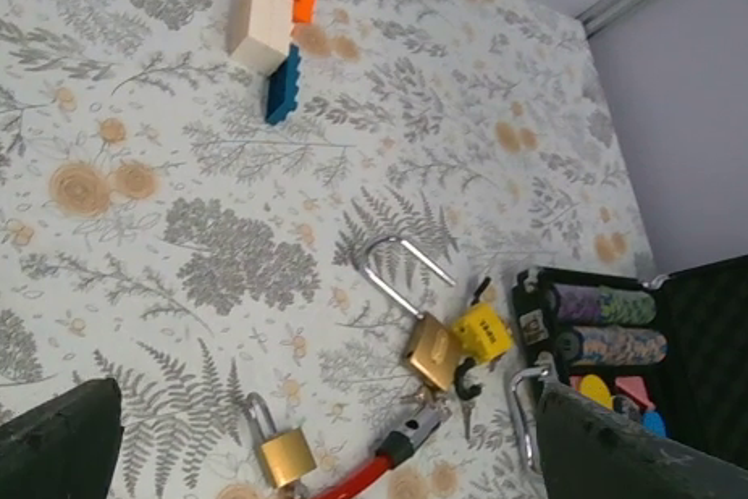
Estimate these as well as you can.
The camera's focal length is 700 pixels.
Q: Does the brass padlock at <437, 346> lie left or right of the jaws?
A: Right
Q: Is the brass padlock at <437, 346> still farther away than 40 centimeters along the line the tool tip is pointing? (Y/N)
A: N
